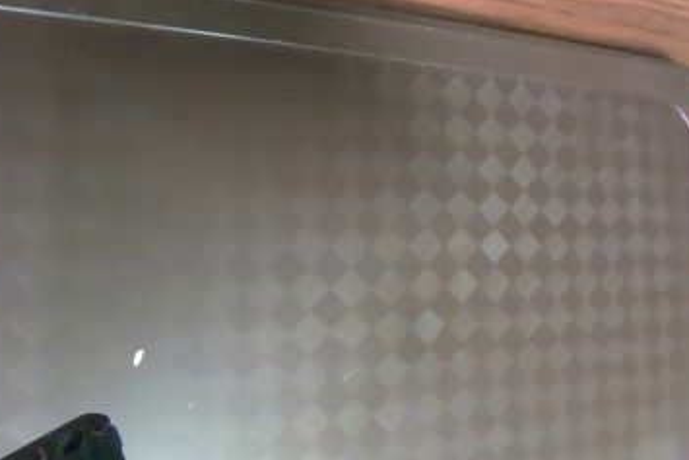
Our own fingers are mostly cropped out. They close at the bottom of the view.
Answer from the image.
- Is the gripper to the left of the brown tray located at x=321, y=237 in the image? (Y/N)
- N
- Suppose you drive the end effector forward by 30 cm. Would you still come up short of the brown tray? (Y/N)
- N
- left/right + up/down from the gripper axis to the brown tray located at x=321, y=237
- left 3.7 cm; down 4.9 cm
